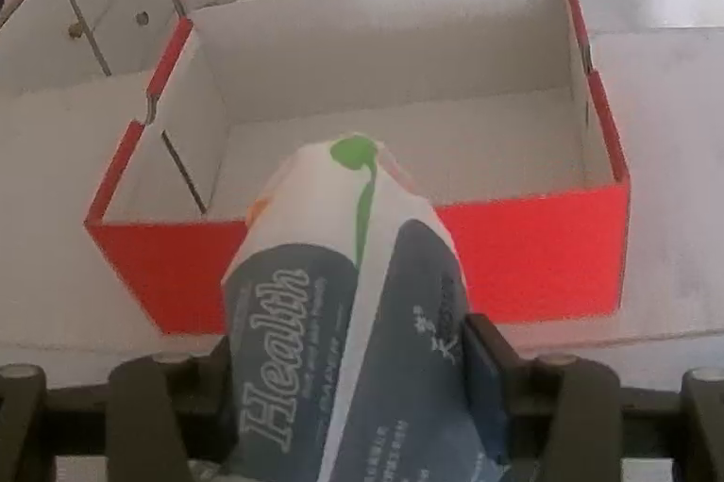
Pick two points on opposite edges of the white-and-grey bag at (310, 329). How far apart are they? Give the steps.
Actual span ~ 4.2 cm
Edge pixels: (226, 329), (464, 330)
Span in the image = sqrt((464 - 226)**2 + (330 - 329)**2) = 238 px
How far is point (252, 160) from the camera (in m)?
0.53
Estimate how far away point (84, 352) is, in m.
0.43
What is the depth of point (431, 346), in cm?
11.7
